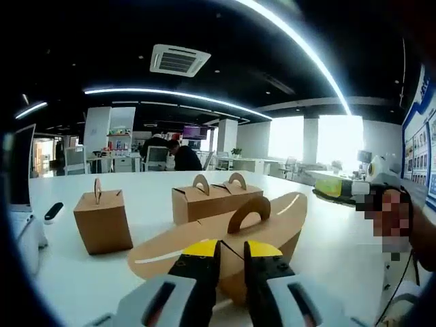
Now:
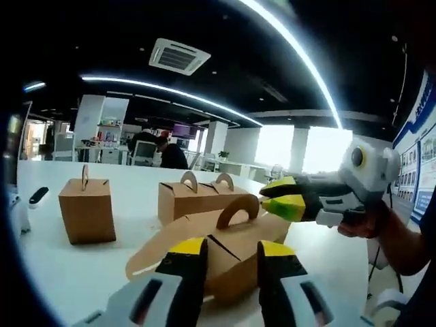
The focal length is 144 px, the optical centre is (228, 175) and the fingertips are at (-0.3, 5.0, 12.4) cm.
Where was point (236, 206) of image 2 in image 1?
[246, 210]
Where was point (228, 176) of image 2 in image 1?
[240, 175]
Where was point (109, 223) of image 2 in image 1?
[125, 232]
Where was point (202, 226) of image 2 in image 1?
[214, 230]
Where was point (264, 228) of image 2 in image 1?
[276, 229]
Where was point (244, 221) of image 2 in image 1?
[256, 223]
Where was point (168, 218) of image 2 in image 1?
[183, 222]
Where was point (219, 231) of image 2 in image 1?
[230, 235]
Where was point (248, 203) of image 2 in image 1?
[258, 205]
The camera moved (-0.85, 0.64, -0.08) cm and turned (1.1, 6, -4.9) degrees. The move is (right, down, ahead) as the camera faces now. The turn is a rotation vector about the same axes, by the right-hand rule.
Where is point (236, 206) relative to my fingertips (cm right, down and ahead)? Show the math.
Match in image 1: (246, 210)
Lens distortion: small
With the camera's turn undone = (246, 210) rotated by (-1.1, -6, 4.9) degrees = (228, 213)
Disparity in x = 228 - 236 = -8 px, too small to triangulate
Depth ≈ 16.0 cm
Right of the camera = (x - centre x) · depth / focal length = (236 - 228) · 16.0 / 144 = 0.9 cm
Down from the camera = (y - centre y) · depth / focal length = (206 - 175) · 16.0 / 144 = 3.4 cm
Offset = (right, down, depth) - fingertips = (0.9, 3.4, 16.0) - (-0.3, 5.0, 12.4) = (1.2, -1.6, 3.6) cm
Would the fingertips close on that exact spot? no
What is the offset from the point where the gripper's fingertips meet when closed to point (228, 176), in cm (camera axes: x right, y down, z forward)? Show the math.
Match in image 1: (240, 175)
Lens distortion: small
With the camera's turn undone = (240, 175) rotated by (-1.1, -6, 4.9) degrees = (225, 178)
Disparity in x = 225 - 228 = -3 px, too small to triangulate
Depth ≈ 34.4 cm
Right of the camera = (x - centre x) · depth / focal length = (228 - 228) · 34.4 / 144 = 0.0 cm
Down from the camera = (y - centre y) · depth / focal length = (176 - 175) · 34.4 / 144 = 0.2 cm
Offset = (right, down, depth) - fingertips = (0.0, 0.2, 34.4) - (-0.3, 5.0, 12.4) = (0.3, -4.8, 22.0) cm
Would the fingertips close on that exact spot? no
